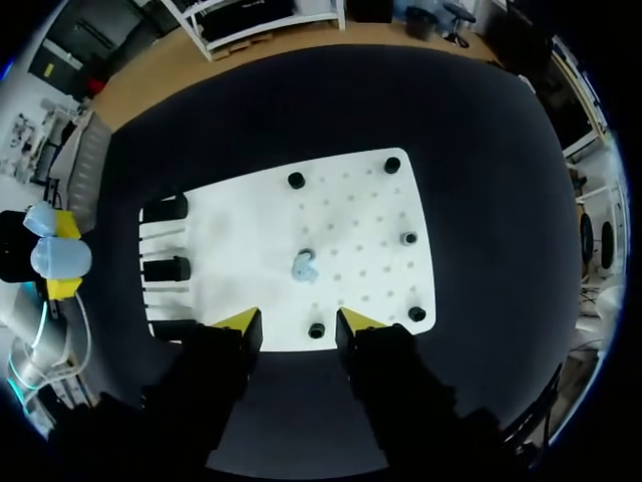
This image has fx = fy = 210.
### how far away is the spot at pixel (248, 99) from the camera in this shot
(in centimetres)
approximately 20.3 centimeters

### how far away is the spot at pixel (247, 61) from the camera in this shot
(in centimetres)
approximately 21.5 centimeters

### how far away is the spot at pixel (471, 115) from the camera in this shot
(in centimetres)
approximately 16.1 centimeters

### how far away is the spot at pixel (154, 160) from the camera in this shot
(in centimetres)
approximately 21.5 centimeters

